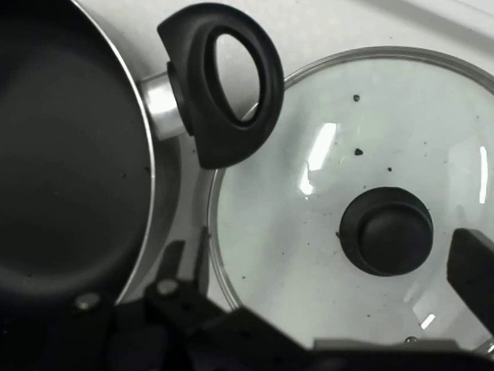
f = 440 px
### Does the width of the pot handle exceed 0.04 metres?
Yes

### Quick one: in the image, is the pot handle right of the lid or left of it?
Left

